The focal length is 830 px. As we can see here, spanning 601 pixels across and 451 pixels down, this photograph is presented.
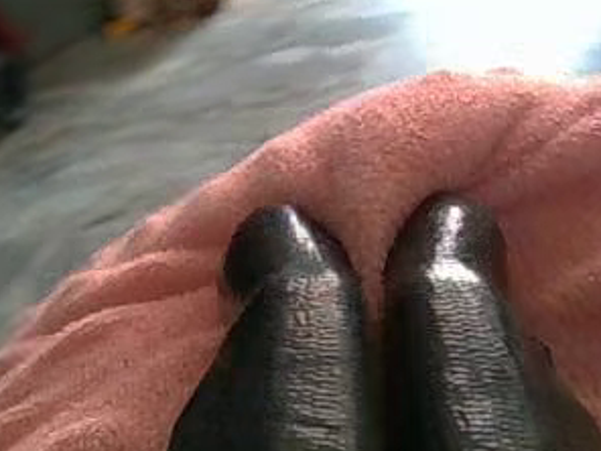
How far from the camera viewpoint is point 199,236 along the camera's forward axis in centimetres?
12.4

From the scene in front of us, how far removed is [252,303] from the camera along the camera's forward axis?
0.079 meters

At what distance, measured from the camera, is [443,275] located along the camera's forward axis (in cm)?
8.2

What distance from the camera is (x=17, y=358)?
0.125 meters

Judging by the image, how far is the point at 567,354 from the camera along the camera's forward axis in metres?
0.094

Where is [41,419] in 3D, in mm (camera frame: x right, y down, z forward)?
(-33, 25, 105)

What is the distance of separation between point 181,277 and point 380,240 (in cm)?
3.7

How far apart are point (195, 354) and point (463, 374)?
4.7cm

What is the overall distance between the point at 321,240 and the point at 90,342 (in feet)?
0.145

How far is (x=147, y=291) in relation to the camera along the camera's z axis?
0.124 m

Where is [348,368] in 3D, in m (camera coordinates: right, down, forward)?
(0.004, 0.012, 0.068)

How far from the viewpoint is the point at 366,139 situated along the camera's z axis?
104 mm

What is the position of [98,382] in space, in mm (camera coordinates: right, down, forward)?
(-26, 21, 108)

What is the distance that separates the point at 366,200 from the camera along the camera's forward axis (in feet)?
0.327

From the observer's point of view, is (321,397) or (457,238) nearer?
(321,397)

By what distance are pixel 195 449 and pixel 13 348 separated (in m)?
0.072

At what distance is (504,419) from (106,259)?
94 mm

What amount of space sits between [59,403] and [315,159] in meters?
0.046

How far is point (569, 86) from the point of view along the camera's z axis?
0.115 m
